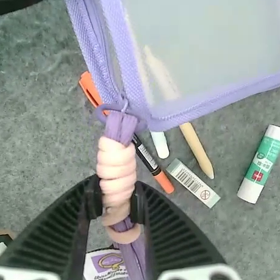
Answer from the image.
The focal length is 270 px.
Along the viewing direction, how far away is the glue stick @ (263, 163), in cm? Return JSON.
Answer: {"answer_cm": 27.8}
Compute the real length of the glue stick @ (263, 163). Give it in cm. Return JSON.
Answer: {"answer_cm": 8.2}
